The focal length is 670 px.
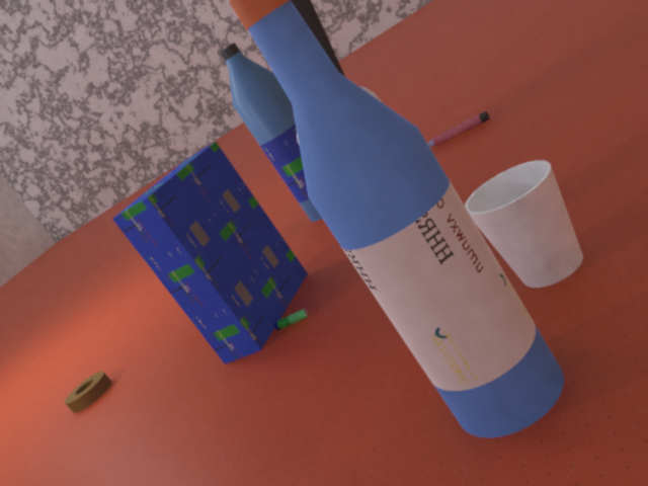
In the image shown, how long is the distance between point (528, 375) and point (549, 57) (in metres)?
0.902

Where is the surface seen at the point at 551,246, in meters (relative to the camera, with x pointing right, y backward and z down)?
(0.175, -0.515, 0.003)

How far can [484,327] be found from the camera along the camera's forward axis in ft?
1.278

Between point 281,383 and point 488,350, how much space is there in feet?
1.026

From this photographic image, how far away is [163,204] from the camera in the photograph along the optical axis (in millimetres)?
728

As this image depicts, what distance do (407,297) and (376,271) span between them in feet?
0.076

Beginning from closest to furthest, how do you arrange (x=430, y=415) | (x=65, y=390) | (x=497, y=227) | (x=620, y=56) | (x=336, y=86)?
1. (x=336, y=86)
2. (x=430, y=415)
3. (x=497, y=227)
4. (x=620, y=56)
5. (x=65, y=390)

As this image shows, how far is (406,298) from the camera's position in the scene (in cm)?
38.7

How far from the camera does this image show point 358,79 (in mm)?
2603

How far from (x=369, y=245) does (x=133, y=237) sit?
436mm

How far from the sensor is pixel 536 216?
0.503 m

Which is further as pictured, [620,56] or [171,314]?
[171,314]

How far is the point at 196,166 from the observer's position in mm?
800

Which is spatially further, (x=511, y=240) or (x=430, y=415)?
(x=511, y=240)

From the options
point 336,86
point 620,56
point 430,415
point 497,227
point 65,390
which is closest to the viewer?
point 336,86

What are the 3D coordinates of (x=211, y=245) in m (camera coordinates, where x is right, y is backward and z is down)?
(-0.129, -0.767, 0.003)

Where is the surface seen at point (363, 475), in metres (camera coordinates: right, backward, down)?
(0.028, -0.462, 0.160)

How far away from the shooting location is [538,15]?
1.562m

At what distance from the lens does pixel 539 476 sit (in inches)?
14.58

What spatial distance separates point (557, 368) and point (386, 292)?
127 mm

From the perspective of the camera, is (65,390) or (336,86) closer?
(336,86)

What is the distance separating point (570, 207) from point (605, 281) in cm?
15.2

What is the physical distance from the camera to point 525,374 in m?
0.402
